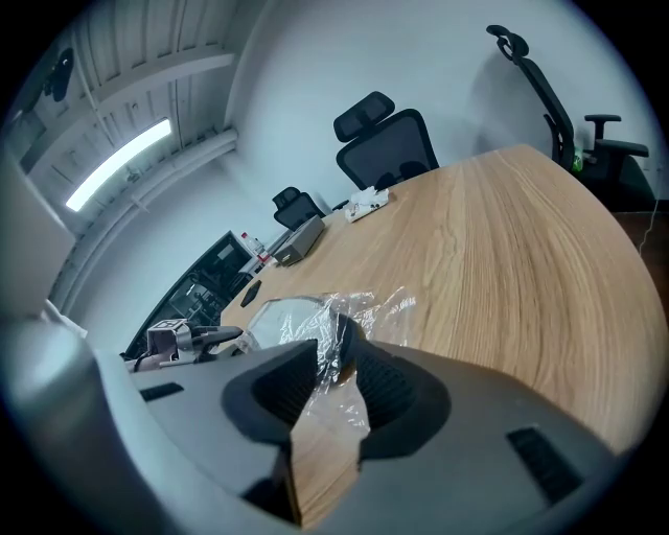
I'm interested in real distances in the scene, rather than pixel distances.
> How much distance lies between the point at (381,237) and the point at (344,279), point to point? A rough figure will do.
12 centimeters
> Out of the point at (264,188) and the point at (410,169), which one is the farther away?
the point at (264,188)
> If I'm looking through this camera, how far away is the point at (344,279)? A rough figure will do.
28 centimeters
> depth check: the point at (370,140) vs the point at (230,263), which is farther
the point at (230,263)
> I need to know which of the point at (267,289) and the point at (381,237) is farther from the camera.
the point at (267,289)
